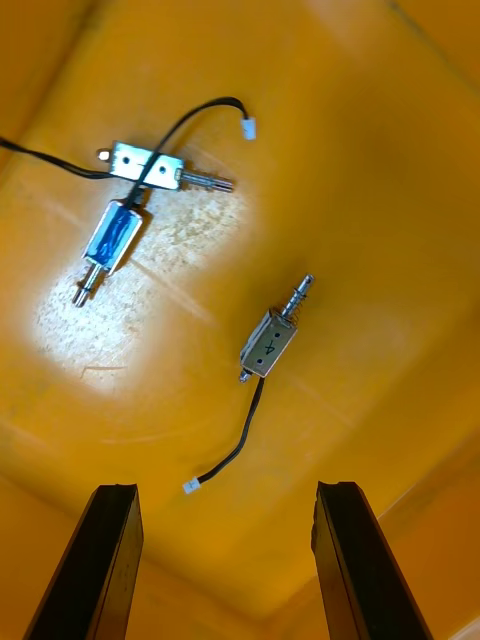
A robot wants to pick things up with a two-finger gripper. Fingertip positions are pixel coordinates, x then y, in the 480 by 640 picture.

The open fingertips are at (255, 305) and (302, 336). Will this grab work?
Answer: Yes

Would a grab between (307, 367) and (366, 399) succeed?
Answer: No

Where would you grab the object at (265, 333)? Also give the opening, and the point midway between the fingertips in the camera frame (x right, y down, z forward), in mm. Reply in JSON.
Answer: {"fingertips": [[244, 306], [307, 342]], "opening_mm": 36, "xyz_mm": [22, 7, 192]}

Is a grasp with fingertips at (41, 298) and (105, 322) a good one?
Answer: No

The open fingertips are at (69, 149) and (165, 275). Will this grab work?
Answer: Yes

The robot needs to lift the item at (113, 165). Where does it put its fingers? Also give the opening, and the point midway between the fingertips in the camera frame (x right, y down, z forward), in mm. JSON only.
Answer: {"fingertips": [[82, 160], [159, 259]], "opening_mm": 55, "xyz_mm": [-50, -45, 179]}

